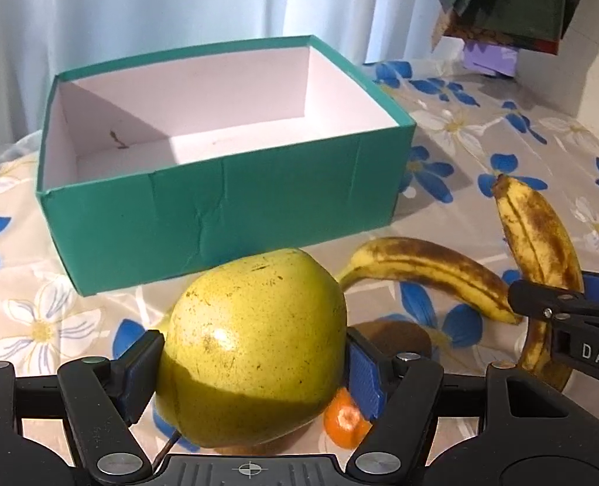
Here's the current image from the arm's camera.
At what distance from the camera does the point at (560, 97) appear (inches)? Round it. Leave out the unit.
25

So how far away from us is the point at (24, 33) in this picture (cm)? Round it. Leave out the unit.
42

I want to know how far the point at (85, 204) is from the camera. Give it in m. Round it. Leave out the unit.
0.26

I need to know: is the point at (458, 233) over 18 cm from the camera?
yep

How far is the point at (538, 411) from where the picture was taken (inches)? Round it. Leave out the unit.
3

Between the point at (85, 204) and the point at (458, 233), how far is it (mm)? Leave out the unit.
330

